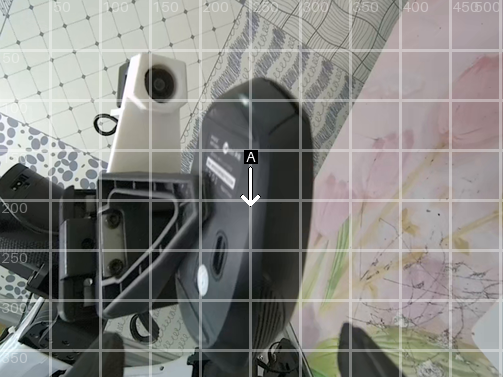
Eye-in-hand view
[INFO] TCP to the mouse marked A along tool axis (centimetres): 2
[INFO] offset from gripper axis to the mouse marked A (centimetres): 1 right; 3 up
